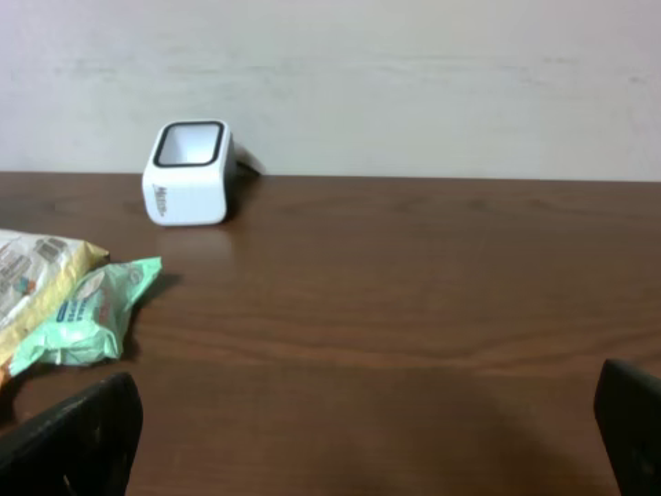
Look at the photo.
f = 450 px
Question: Would you say the yellow snack bag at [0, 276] is less than 830 millimeters from the gripper's fingertips?
Answer: Yes.

Question: how far is the white barcode scanner away from the gripper tips
Use a full sentence.
Answer: Distance from the claw tips to the white barcode scanner is estimated at 438 millimeters.

Question: How much space is there between your fingertips and the green packet? Use a full sentence.
Answer: Distance from the claw tips to the green packet is estimated at 286 millimeters.

